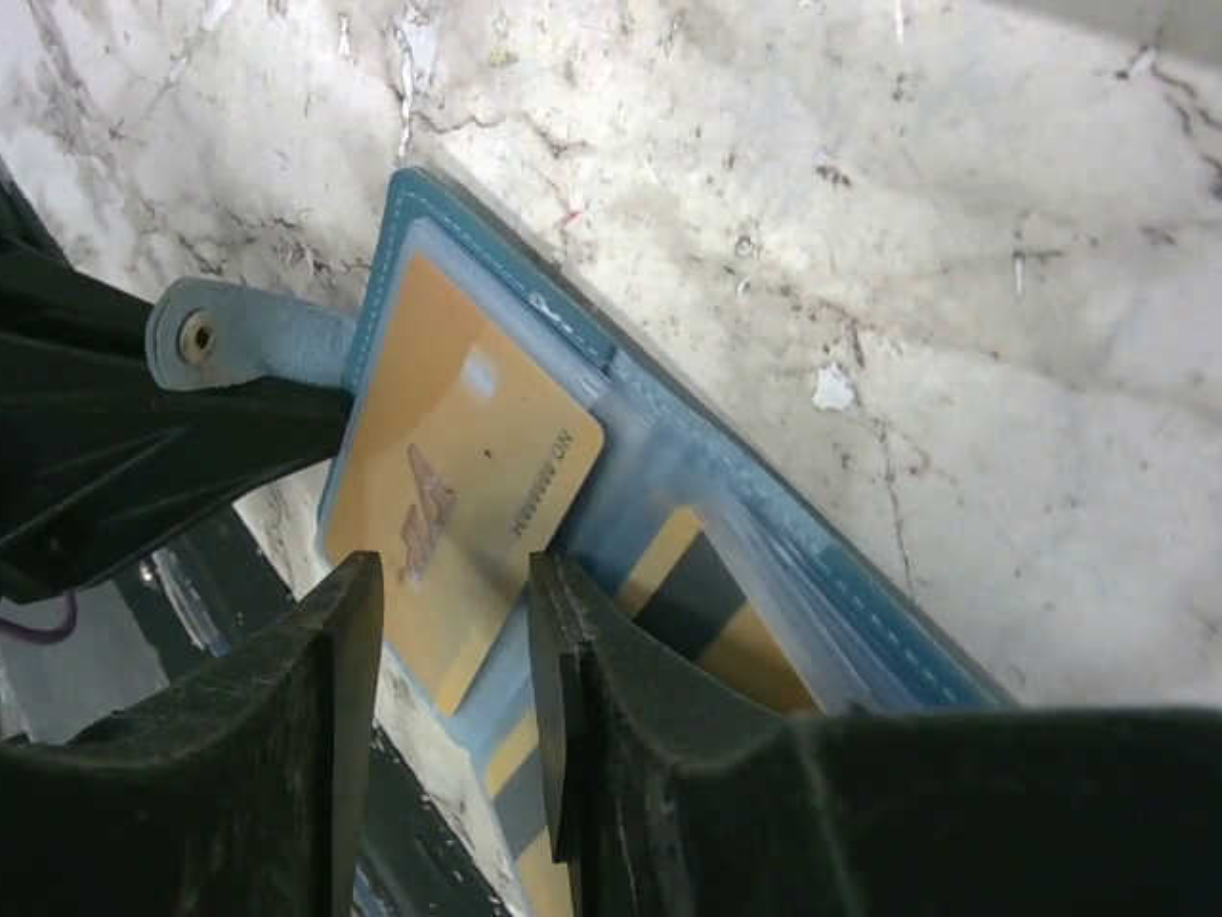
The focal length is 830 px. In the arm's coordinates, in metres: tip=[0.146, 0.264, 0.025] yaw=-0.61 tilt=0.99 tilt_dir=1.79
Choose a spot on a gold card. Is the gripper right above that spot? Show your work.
Gold card: pixel (470, 444)
Spot straight below the gripper: (501, 551)
Error right in the image: about -0.009 m
Error up in the image: about 0.020 m
Image right, in the arm's axes = (cos(yaw), sin(yaw)) = (cos(-0.61), sin(-0.61)) = (0.820, -0.573)
Image up, in the arm's axes = (-sin(yaw), cos(yaw)) = (0.573, 0.820)
Move = error right * image right + error up * image up = -0.009 * (0.820, -0.573) + 0.020 * (0.573, 0.820) = (0.004, 0.022) m
Target = tip + move = (0.146, 0.264) + (0.004, 0.022) = (0.150, 0.286) m
Distance to move = sqrt(0.004^2 + 0.022^2) = 0.022 m
Lined up (within 0.02 m)? 0.022 >= 0.02, so no
